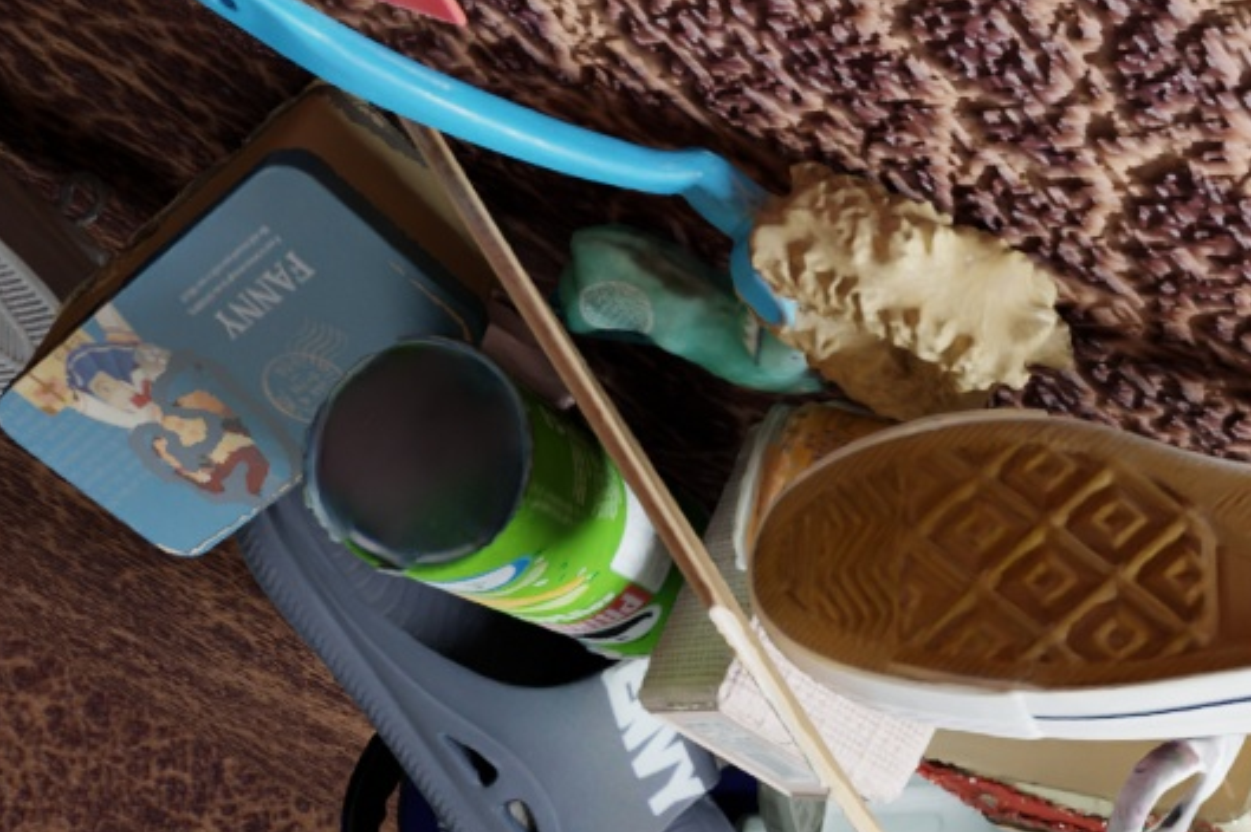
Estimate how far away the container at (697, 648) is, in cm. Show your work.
Edge pixels: (790, 406), (790, 795)
Physical size across the line of sight ≈ 13.4 cm
Size in pixels = 795 - 406 = 389 px
Focal length ≈ 2170 px
Distance from the camera = focal length · physical size / size in pixels = 2170 · 13.4 / 389 = 74.8 cm
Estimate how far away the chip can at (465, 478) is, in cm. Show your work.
Edge pixels: (310, 431), (675, 571)
Physical size across the line of sight ≈ 13.0 cm
Size in pixels = √((675 - 310)² + (571 - 431)²) = 391 px
Distance from the camera = focal length · physical size / size in pixels = 2170 · 13.0 / 391 = 72.1 cm
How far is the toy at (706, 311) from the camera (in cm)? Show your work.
Edge pixels: (557, 295), (822, 383)
Physical size across the line of sight ≈ 8.4 cm
Size in pixels = √((822 - 557)² + (383 - 295)²) = 279 px
Distance from the camera = focal length · physical size / size in pixels = 2170 · 8.4 / 279 = 65.3 cm
